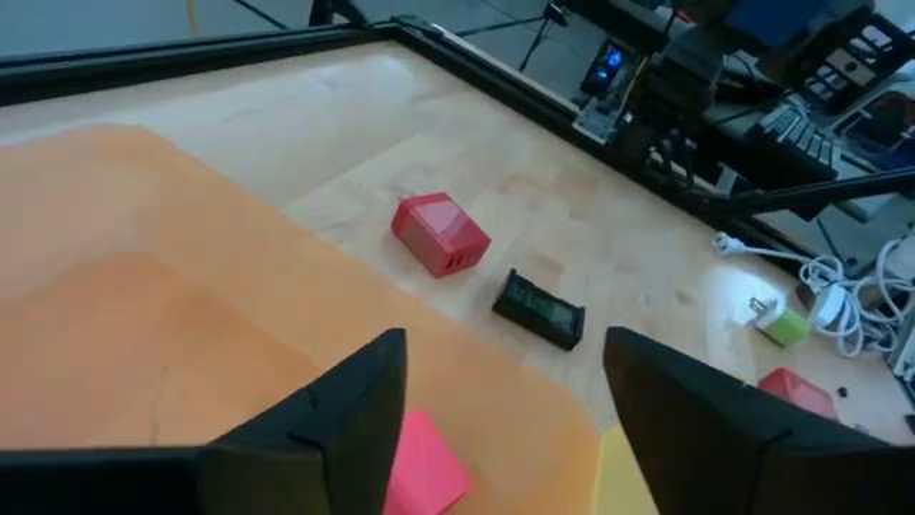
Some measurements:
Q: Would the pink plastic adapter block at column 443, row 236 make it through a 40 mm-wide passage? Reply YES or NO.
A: NO
